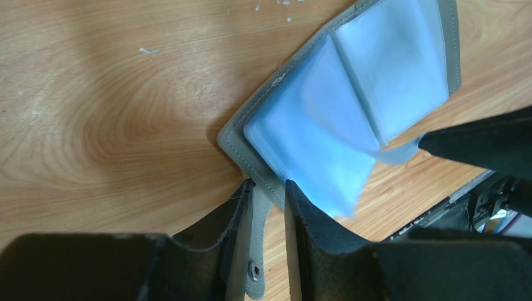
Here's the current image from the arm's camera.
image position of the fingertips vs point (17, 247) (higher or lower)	higher
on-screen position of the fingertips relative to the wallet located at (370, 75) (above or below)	below
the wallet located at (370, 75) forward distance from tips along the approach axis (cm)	5.9
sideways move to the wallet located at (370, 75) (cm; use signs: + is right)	+6.1
